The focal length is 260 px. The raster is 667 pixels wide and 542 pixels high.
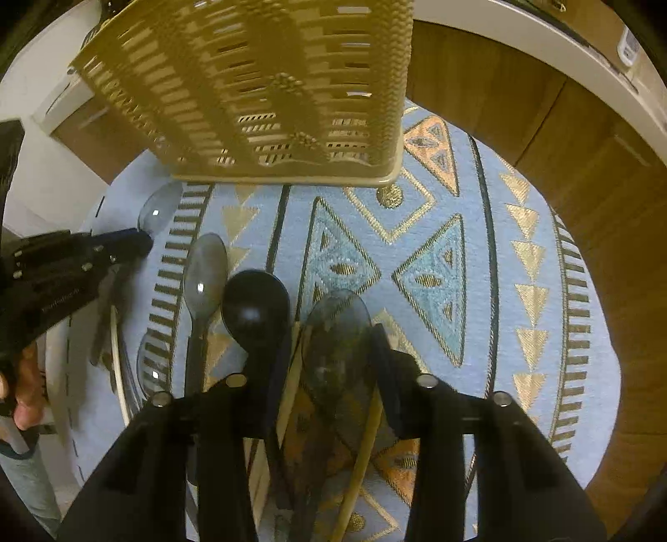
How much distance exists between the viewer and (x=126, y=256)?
131mm

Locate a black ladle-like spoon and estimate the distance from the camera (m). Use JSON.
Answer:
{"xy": [255, 307], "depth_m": 0.121}

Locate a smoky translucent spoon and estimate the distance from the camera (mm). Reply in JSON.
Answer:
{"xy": [204, 271], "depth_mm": 148}

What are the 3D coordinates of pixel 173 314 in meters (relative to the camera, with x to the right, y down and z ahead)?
(-0.105, 0.029, 0.144)

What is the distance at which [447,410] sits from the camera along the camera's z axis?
0.211 feet

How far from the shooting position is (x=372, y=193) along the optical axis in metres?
0.153

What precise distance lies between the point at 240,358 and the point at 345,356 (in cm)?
5.9

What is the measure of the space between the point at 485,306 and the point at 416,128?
0.136 m

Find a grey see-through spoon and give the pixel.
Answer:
(338,334)

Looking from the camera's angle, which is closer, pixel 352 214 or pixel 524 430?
pixel 524 430

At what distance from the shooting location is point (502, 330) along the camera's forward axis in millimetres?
122

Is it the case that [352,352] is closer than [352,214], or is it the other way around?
[352,352]

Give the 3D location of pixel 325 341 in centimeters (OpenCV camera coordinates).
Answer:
(-0.3, 3.7, 13.0)

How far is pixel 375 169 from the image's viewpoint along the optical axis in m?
0.142

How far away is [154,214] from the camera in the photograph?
16.9 cm

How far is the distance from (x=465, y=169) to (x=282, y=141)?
12.3 cm

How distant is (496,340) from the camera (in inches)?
4.76

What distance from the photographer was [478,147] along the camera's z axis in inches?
6.18

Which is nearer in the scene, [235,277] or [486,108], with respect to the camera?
[235,277]

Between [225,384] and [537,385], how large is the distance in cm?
17.0
